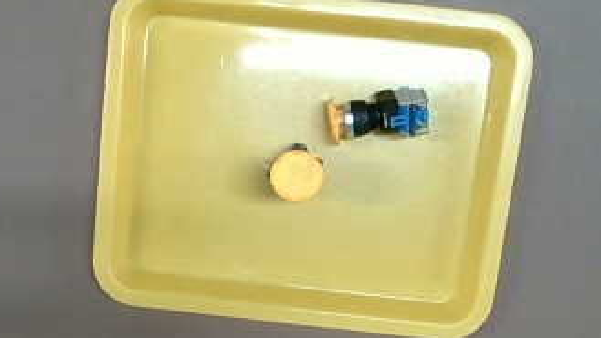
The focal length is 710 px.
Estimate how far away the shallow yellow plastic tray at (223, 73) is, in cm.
57.2
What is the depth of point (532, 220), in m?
0.589
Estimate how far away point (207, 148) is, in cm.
59.5
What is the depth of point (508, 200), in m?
0.567
